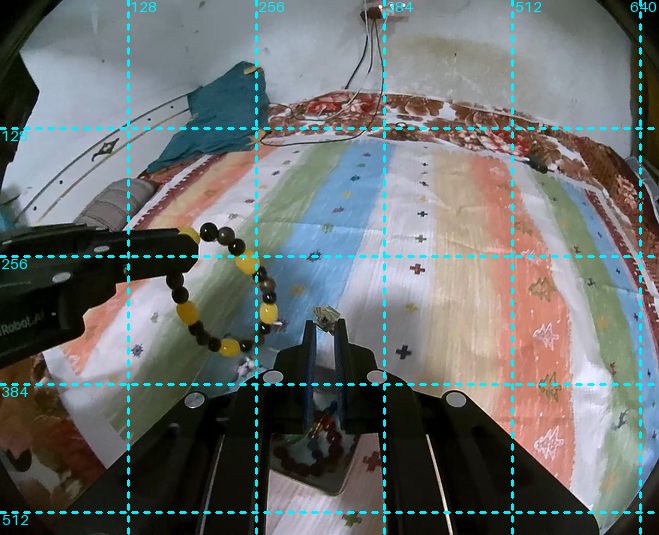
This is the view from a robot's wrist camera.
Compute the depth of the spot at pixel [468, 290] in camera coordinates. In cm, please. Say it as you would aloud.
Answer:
twenty-eight centimetres
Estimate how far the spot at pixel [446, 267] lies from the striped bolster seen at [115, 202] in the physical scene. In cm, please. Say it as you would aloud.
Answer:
eighty-two centimetres
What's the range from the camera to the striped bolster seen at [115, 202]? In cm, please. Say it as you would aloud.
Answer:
fifty-two centimetres
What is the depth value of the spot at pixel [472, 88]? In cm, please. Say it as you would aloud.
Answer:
sixty-three centimetres
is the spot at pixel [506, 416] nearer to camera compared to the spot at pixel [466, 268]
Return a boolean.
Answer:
true
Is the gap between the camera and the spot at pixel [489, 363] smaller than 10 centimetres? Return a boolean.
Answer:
false
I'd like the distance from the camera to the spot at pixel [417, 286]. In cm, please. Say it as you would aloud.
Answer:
twenty-nine centimetres
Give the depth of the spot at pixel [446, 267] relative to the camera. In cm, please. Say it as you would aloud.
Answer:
thirty centimetres
